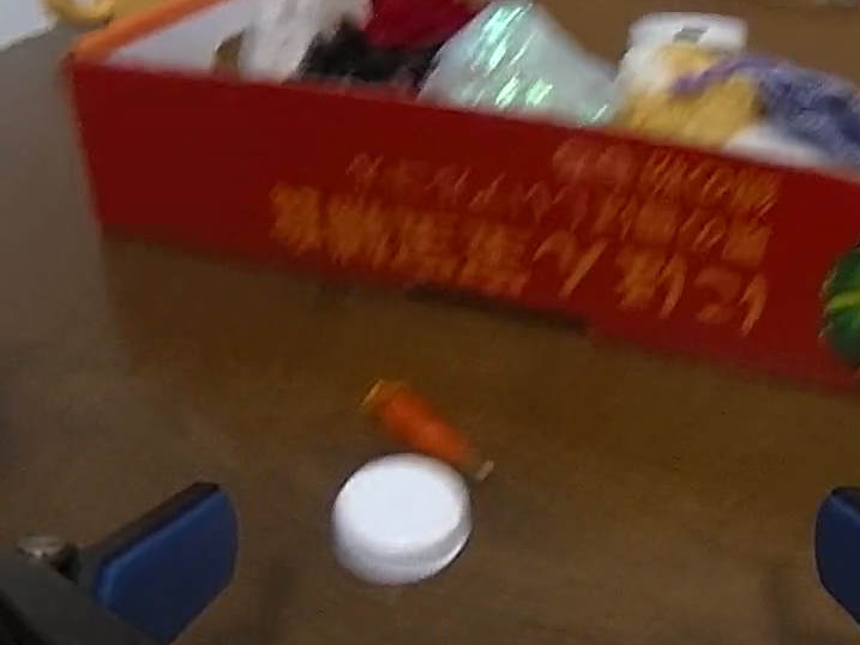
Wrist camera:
Q1. What depth would a depth sensor at the camera report for the white cap at pixel (x=404, y=518)? Reply in plain English.
A1. 7.5 inches or so.

Q2. Can you estimate how wide the white cap at pixel (x=404, y=518) actually is? Reply in plain English.
A2. About 1.2 inches, judging by the image.

Q3. Work out how far the red cardboard box at pixel (x=843, y=279) is from the white cap at pixel (x=404, y=518). Reply in plain English.
A3. Roughly 5.2 inches in a straight line.

Q4. the depth at the red cardboard box? Reply in plain English.
A4. Close to 9.1 inches.

